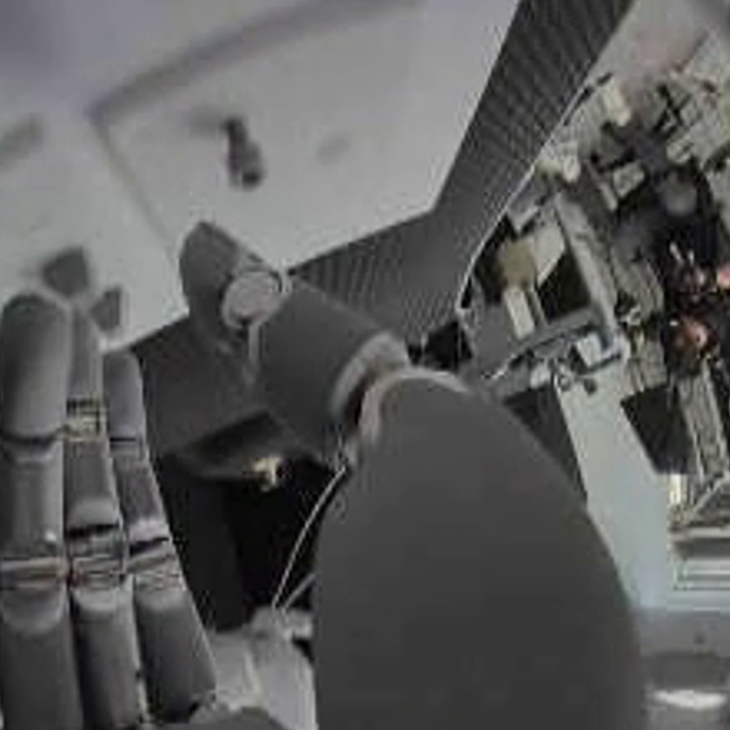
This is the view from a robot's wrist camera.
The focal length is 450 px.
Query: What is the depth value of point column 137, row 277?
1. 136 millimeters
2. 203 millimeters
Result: 2
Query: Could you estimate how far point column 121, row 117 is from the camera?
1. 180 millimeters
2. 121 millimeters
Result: 2
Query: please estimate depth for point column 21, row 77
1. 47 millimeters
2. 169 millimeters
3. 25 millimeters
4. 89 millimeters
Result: 4
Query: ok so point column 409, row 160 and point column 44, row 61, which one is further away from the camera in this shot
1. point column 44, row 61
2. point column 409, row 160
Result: 2
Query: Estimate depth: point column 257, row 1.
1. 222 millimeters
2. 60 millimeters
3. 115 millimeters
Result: 3
